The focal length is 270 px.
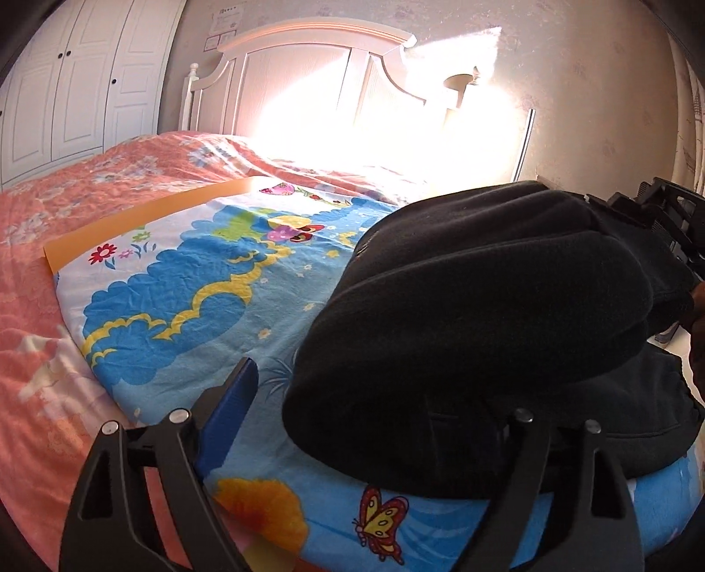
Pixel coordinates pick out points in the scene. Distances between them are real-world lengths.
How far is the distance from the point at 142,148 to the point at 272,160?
23.38 inches

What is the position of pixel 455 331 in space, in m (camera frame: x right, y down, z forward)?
(0.033, 0.013, 0.082)

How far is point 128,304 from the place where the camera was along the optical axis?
0.640ft

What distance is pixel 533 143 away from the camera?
0.693 meters

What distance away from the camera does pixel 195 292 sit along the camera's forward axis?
0.236 m

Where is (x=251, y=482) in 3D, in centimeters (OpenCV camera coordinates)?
(-5.1, 9.9, 10.7)

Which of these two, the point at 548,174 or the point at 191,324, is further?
the point at 548,174

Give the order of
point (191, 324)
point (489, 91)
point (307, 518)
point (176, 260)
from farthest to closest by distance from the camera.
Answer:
point (489, 91) → point (176, 260) → point (191, 324) → point (307, 518)

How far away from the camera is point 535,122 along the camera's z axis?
2.138ft

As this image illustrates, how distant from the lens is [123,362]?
14.5 centimetres

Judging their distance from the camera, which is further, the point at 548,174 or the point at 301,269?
the point at 548,174

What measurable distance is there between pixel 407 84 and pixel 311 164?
1.510 feet

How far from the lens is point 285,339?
0.659 ft

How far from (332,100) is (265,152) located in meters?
0.330

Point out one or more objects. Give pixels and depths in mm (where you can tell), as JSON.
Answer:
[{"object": "black pants", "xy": [476, 334], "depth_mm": 81}, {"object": "cartoon-print sheet", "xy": [185, 290], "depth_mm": 236}, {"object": "bed", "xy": [39, 211]}]

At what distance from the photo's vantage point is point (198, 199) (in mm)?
440

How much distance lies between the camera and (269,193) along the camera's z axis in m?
0.528

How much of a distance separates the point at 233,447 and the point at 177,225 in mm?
333
